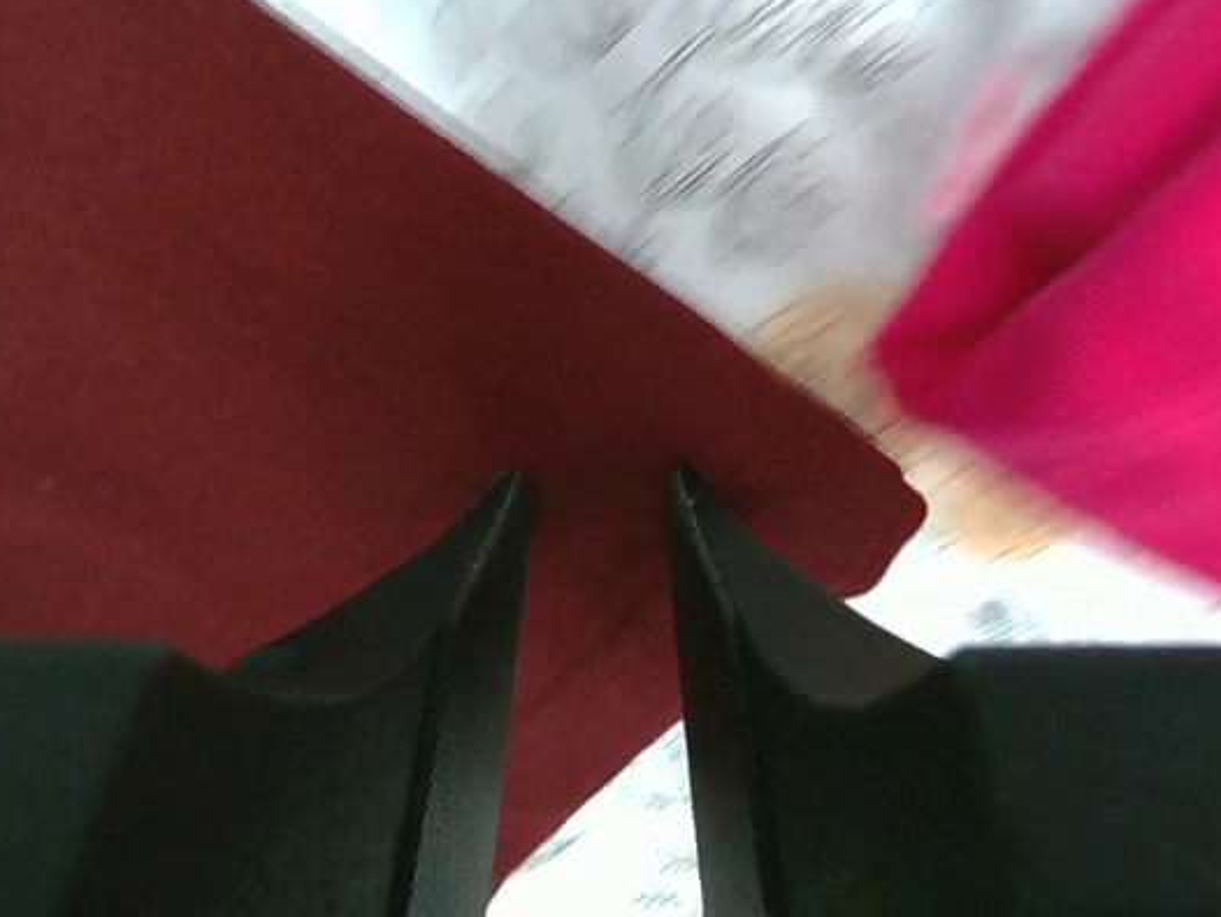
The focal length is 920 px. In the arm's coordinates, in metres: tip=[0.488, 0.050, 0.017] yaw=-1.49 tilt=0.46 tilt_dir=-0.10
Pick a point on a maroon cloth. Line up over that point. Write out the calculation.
Maroon cloth: at (210, 330)
Going straight down, the gripper lands at: (593, 469)
Error right in the image ≈ -0.060 m
Error up in the image ≈ 0.026 m
Image right, in the arm's axes = (cos(yaw), sin(yaw)) = (cos(-1.49), sin(-1.49)) = (0.081, -0.997)
Image up, in the arm's axes = (-sin(yaw), cos(yaw)) = (0.997, 0.081)
Move = error right × image right + error up × image up = -0.060 × (0.081, -0.997) + 0.026 × (0.997, 0.081) = (0.021, 0.062) m
Goal = tip + move = (0.488, 0.050) + (0.021, 0.062) = (0.509, 0.112) m
Length of the move = √(0.021² + 0.062²) = 0.065 m
Lined up before moving (within 0.02 m)? 0.065 ≥ 0.02, so no
